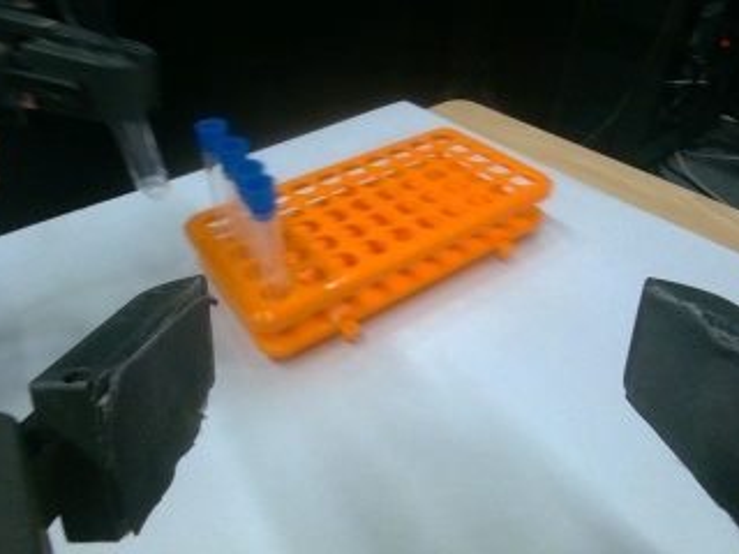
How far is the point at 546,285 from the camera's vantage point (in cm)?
35.2

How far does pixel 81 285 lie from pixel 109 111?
8.61 inches

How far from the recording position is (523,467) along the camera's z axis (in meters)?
0.251

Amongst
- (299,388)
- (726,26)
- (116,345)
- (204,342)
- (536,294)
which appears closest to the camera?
(116,345)

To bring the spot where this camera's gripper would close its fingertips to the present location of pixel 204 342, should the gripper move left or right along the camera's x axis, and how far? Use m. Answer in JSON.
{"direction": "left", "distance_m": 0.038}

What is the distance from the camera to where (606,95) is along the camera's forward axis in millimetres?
1397

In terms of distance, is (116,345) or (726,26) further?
(726,26)

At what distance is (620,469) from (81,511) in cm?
25.3

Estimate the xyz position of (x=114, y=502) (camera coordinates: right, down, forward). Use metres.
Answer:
(-0.033, 0.029, 0.065)

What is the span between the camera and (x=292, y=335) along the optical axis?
29.5 centimetres

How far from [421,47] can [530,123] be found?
406 mm

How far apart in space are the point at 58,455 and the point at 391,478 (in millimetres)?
208

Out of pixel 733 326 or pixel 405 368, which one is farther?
pixel 405 368

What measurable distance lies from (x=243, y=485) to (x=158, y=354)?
200 mm

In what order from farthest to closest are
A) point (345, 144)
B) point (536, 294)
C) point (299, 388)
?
point (345, 144) > point (536, 294) > point (299, 388)

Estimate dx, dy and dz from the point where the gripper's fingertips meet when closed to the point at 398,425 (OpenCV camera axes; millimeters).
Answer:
(7, 74, 159)

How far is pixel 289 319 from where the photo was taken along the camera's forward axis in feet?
0.915

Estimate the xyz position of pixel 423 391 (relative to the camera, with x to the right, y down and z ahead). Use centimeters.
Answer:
(3.1, 6.6, 28.8)

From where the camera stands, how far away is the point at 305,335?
0.978 ft

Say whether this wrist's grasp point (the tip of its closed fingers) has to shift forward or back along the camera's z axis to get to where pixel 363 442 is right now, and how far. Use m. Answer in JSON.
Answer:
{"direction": "forward", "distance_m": 0.153}

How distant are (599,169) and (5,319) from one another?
20.77 inches

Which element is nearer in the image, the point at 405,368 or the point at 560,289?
the point at 405,368

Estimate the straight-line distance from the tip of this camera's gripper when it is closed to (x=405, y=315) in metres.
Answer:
0.224

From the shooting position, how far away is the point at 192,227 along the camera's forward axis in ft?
1.103

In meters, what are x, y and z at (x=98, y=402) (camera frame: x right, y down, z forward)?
(-0.033, 0.015, 0.061)

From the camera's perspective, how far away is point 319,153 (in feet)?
1.686

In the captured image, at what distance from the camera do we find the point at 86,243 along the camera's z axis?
1.340 ft
